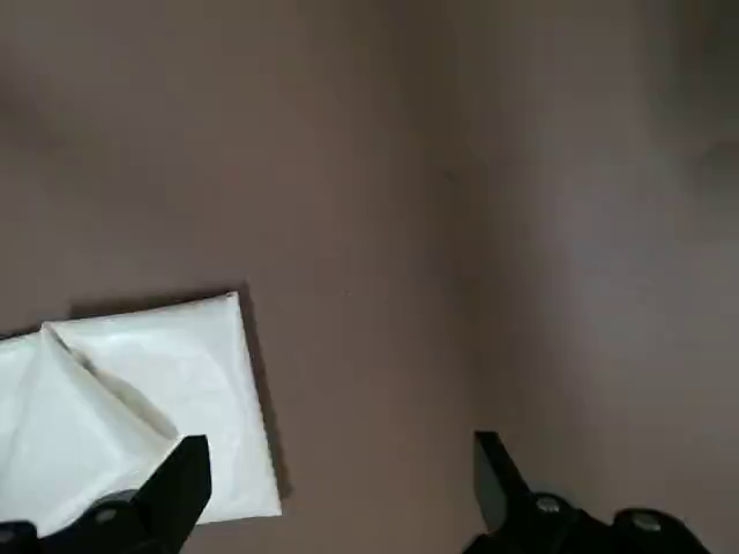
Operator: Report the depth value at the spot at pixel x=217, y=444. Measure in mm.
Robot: Roughly 470 mm.
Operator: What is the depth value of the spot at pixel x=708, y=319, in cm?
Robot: Roughly 49.8 cm.
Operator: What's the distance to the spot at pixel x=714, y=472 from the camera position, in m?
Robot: Roughly 0.538 m.
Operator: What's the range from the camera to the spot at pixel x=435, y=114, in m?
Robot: Roughly 0.432 m.
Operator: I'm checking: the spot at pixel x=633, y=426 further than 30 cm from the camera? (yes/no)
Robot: Yes.
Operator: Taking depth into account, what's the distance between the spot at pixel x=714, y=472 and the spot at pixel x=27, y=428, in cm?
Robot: Roughly 77.5 cm.
